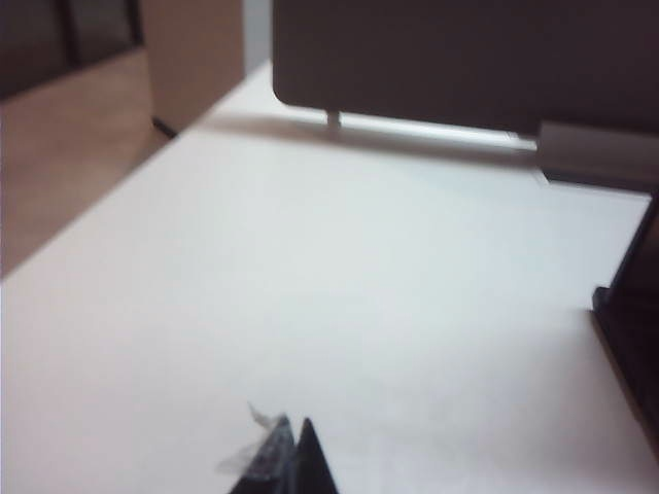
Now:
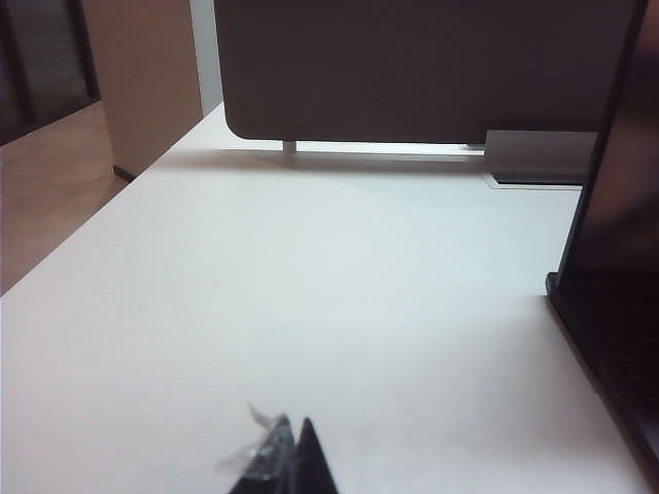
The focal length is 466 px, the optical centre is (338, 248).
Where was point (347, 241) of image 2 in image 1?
[386, 227]
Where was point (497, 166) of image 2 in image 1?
[550, 161]
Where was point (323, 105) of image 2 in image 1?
[374, 79]
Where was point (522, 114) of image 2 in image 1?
[583, 109]
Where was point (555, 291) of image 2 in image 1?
[603, 308]
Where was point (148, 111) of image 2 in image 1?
[191, 65]
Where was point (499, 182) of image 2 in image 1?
[550, 180]
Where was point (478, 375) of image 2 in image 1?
[513, 387]
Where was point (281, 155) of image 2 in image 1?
[324, 128]
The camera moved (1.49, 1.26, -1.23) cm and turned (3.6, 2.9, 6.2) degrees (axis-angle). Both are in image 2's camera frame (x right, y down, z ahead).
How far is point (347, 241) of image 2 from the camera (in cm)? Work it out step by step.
In image 1: (386, 227)
Lens distortion: small
Without the rotation = (386, 227) rotated by (-3.6, -2.9, -6.2) degrees = (361, 253)
Shift in x = 361 - 347 = 14 px
Pixels from centre = 361 - 338 = 23 px
Depth = (focal length · move right - pixels from centre · move ahead) / shift = (466 · 1.49 - 23 · (-1.23)) / 14 = (694.34 - (-28.29)) / 14 = 722.63 / 14 = 51.6 cm
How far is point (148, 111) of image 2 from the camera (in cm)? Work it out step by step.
In image 1: (191, 65)
Lens distortion: small
Without the rotation = (191, 65) rotated by (-3.6, -2.9, -6.2) degrees = (151, 113)
Shift in x = 151 - 148 = 3 px, too small to triangulate
Estimated depth ≈ 232.4 cm
